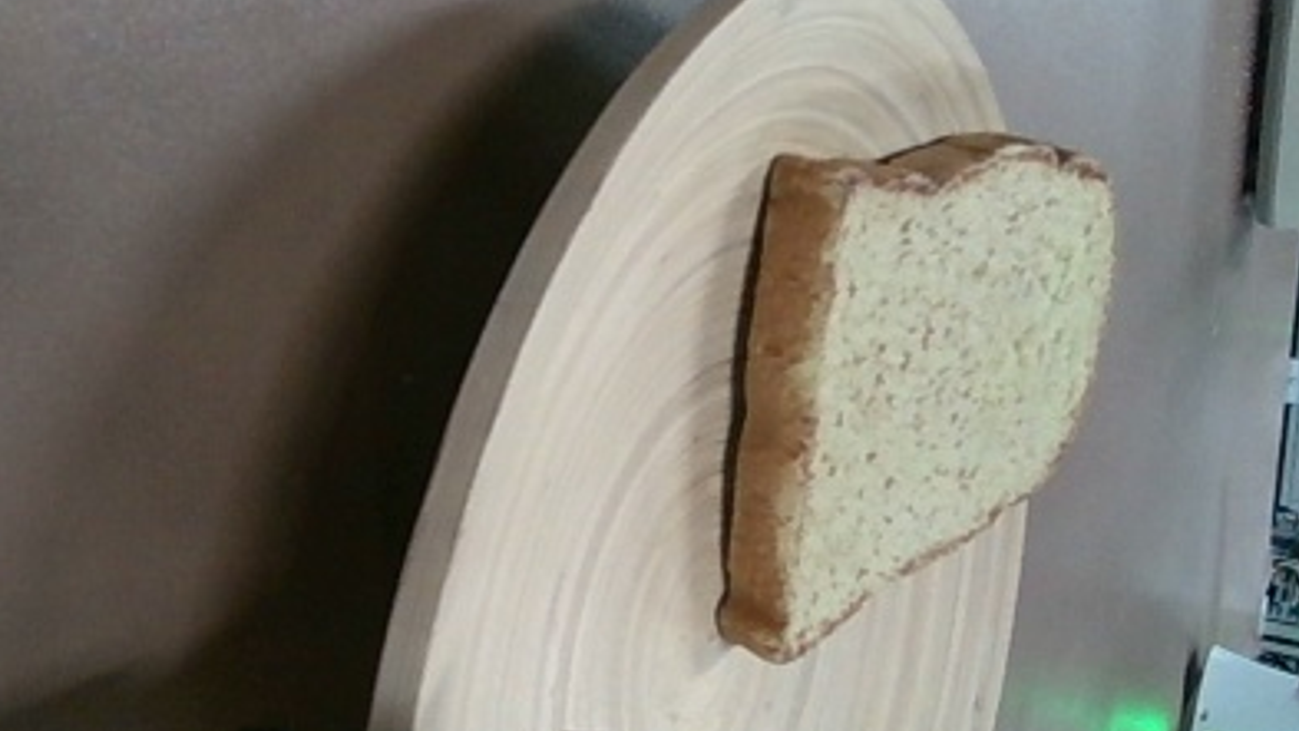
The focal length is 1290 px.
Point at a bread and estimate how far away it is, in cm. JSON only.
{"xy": [930, 289], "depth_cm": 29.1}
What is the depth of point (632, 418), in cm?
24.1
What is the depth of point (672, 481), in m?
0.26
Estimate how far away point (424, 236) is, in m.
0.23
